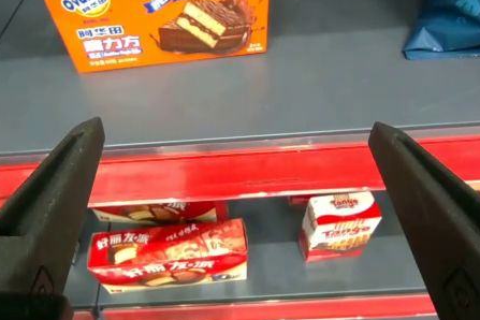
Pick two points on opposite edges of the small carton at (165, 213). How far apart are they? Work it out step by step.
Actual size ~ 24.6 cm
Endpoints: (98, 217), (226, 210)
Size in pixels = sqrt((226 - 98)**2 + (217 - 210)**2) = 128 px
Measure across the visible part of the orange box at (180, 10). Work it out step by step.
Actual size ~ 17.6 cm
Endpoints: (49, 10), (267, 10)
Size in pixels = 267 - 49 = 218 px
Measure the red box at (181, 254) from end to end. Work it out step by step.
Actual size ~ 23.9 cm
Endpoints: (88, 265), (246, 248)
Size in pixels = sqrt((246 - 88)**2 + (265 - 248)**2) = 159 px
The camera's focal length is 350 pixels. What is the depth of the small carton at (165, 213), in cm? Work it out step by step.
Depth = focal length * actual size / size in pixels = 350 * 24.6 / 128 = 67.3 cm
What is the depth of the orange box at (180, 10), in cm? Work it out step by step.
Depth = focal length * actual size / size in pixels = 350 * 17.6 / 218 = 28.3 cm
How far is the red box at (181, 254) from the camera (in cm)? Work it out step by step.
Depth = focal length * actual size / size in pixels = 350 * 23.9 / 159 = 52.6 cm
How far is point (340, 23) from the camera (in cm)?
35.7
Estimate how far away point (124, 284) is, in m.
0.578
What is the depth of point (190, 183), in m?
0.274
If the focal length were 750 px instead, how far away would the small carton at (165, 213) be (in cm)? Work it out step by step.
Depth = focal length * actual size / size in pixels = 750 * 24.6 / 128 = 144.1 cm
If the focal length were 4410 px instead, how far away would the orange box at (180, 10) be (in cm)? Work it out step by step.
Depth = focal length * actual size / size in pixels = 4410 * 17.6 / 218 = 356.0 cm
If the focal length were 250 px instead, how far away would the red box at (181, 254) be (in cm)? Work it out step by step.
Depth = focal length * actual size / size in pixels = 250 * 23.9 / 159 = 37.6 cm
